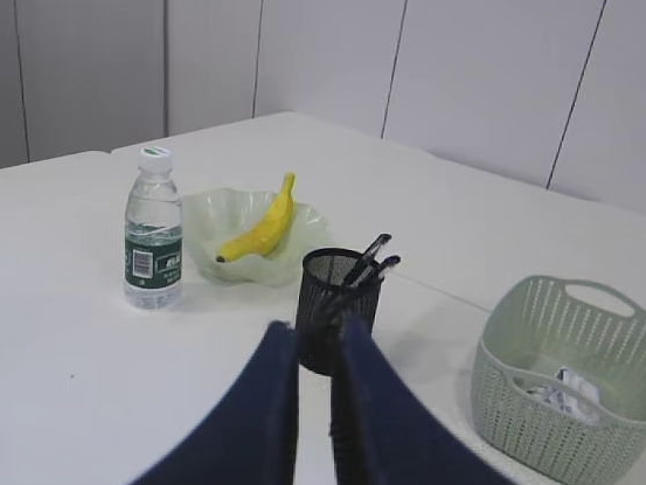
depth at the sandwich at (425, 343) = No sandwich in view
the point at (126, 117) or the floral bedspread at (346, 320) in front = Can't see any floral bedspread
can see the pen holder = 1
